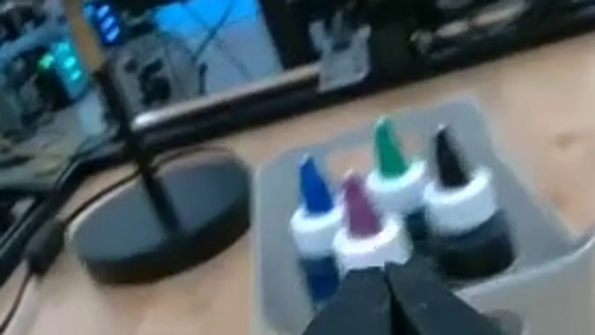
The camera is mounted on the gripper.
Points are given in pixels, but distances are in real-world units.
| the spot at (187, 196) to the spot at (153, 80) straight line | 2987 millimetres |
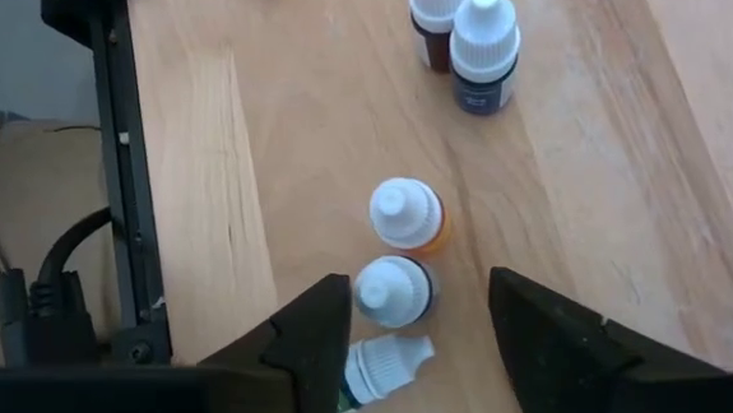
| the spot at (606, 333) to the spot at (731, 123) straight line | 94 millimetres |
